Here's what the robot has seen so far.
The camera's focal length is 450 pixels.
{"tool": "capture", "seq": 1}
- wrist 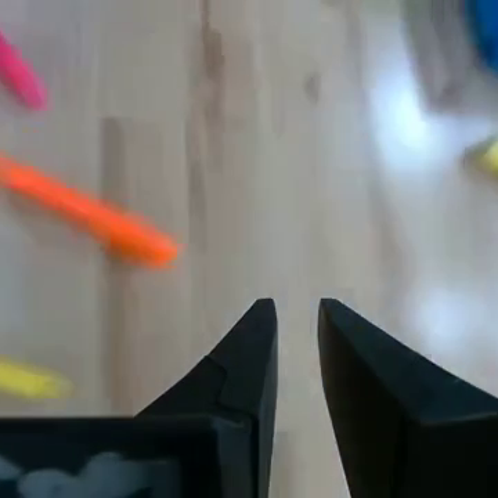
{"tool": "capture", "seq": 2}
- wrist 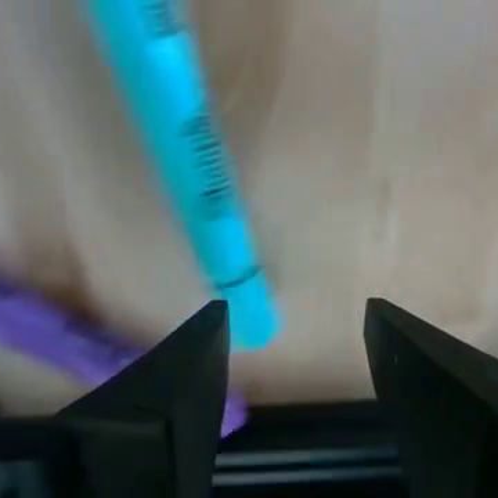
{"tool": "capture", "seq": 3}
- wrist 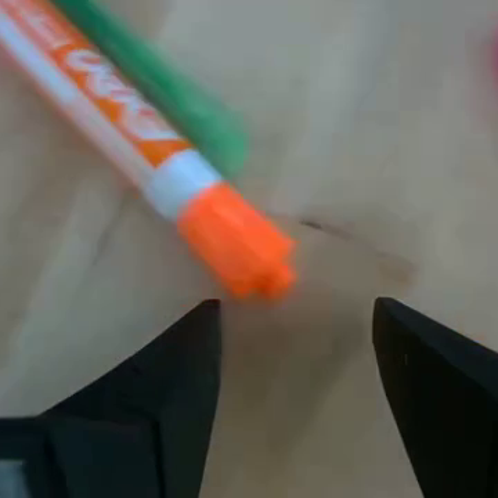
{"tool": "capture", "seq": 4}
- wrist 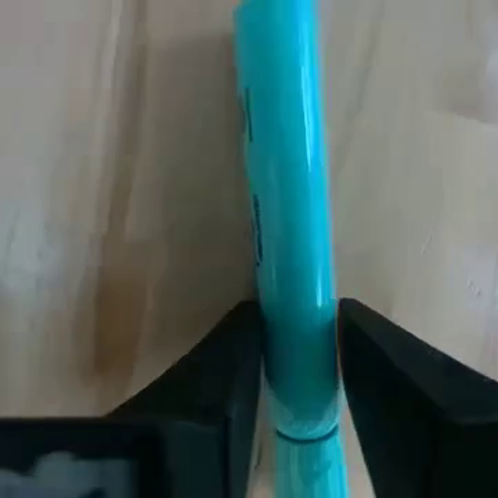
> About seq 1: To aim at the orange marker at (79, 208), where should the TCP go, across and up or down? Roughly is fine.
left: 9 cm / up: 0 cm
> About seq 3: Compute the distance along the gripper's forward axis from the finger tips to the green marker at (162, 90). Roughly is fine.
about 3 cm
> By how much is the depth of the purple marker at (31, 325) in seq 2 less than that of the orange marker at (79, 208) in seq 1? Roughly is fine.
5 cm
